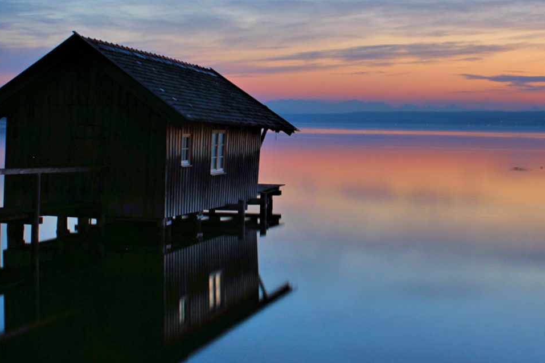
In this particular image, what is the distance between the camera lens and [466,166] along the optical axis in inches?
2308

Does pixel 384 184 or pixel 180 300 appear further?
pixel 384 184

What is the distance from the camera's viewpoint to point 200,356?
10177 mm

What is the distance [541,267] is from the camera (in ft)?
58.8

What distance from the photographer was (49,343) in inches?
407

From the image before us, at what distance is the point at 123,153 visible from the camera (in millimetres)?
17569

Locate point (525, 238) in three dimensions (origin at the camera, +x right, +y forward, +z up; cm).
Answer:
(863, 2284, -196)

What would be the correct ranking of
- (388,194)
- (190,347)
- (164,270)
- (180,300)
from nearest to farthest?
(190,347)
(180,300)
(164,270)
(388,194)

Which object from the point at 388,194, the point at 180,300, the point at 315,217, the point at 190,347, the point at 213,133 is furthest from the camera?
the point at 388,194

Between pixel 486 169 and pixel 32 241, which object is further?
pixel 486 169

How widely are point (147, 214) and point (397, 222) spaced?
12035 mm

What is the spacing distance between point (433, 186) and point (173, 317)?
31.4 metres

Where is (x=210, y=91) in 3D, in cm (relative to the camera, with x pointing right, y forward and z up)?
(-197, 2164, 288)

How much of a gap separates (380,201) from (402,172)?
19.3 m

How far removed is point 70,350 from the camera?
999 centimetres

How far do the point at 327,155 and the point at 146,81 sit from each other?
56338mm

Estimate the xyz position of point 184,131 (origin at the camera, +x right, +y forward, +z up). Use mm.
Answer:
(-2359, 18420, 1366)

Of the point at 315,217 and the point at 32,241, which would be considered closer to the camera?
the point at 32,241

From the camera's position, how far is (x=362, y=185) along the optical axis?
4135cm

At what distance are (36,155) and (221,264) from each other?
5.67 metres

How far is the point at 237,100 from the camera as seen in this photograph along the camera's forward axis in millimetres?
22966

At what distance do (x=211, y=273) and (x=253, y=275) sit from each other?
1095 millimetres

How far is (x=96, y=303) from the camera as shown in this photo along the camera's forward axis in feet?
41.9
